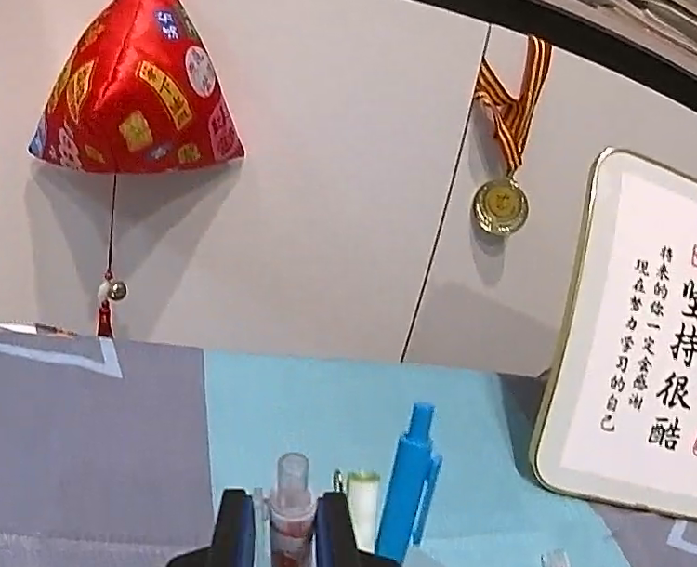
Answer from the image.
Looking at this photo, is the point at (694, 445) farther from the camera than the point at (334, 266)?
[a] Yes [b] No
b

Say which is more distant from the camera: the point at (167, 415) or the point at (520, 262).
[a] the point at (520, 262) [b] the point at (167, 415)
a

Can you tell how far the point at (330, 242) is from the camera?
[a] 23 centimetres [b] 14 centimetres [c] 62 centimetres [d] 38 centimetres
c

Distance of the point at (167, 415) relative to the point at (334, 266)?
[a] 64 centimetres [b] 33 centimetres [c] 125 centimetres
b

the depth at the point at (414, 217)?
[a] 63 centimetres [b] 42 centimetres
a

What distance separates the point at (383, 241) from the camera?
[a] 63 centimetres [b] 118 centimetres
a

